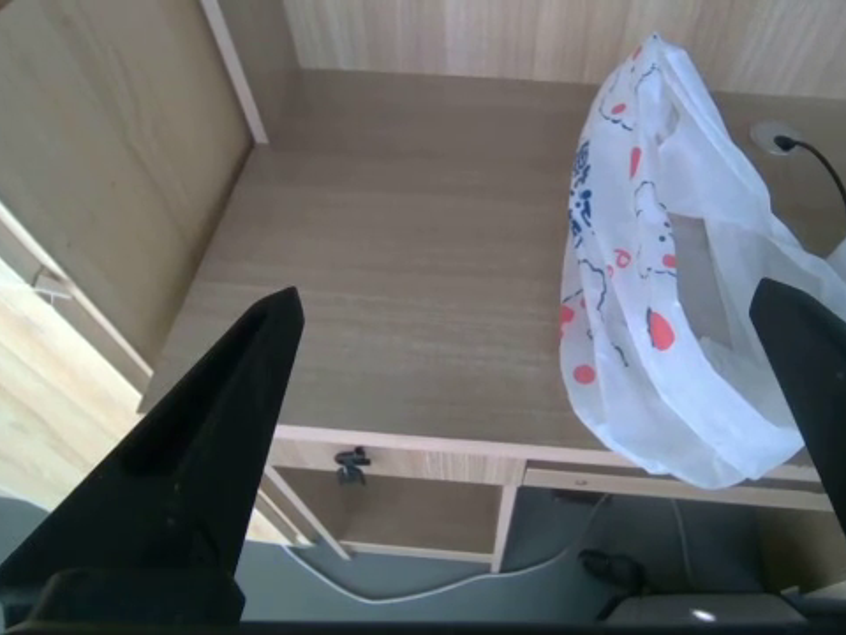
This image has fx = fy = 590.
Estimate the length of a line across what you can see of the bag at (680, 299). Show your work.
Real size ~ 27.1 cm
Opposite edges: (574, 161), (797, 449)
Apparent size = sqrt((797 - 574)**2 + (449 - 161)**2) = 364 px
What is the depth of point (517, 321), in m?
0.497
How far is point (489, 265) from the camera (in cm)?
53.1
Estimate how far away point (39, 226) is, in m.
0.374
